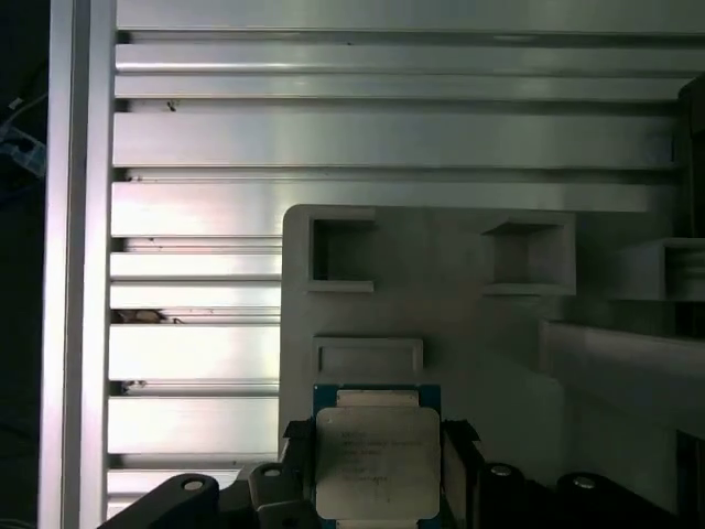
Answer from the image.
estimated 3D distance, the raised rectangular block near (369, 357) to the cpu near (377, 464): 3.3 inches
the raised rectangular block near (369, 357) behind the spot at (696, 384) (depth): 3.5 inches
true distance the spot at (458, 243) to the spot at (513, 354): 2.7 inches
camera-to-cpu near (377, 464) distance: 5.6 inches
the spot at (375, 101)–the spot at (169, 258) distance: 5.7 inches
